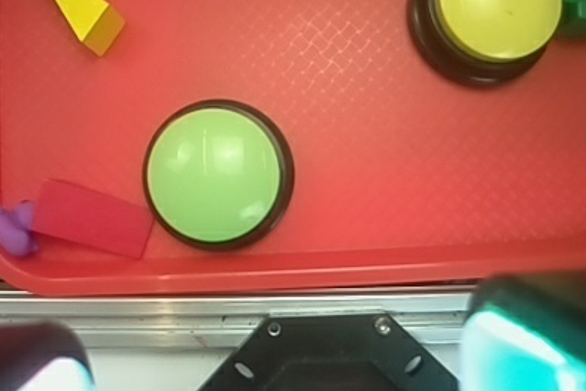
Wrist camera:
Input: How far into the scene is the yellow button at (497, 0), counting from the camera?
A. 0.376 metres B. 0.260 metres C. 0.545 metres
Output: B
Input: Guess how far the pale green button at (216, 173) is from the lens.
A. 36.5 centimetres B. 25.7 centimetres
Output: B
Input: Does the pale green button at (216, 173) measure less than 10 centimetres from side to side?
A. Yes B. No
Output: A
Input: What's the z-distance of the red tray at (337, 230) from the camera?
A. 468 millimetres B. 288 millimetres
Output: B
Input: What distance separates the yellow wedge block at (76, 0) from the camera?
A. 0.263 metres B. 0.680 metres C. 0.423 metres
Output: A
